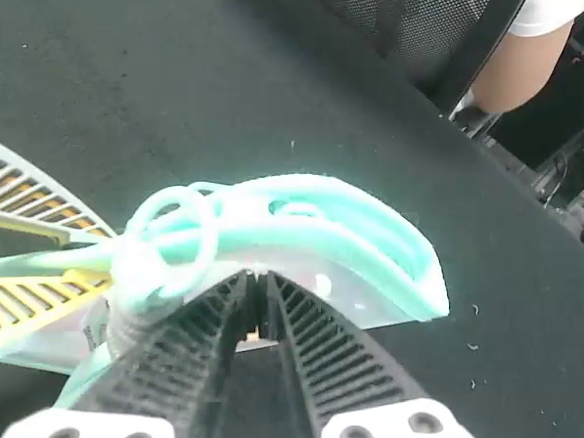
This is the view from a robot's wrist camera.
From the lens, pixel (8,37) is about 38 cm away.
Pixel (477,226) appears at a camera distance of 40 cm.
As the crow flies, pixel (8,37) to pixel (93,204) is 19 cm.
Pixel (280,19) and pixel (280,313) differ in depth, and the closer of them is pixel (280,313).
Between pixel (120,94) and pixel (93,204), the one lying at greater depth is pixel (120,94).
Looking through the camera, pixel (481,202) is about 42 cm away.
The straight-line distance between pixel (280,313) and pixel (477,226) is 34 cm.
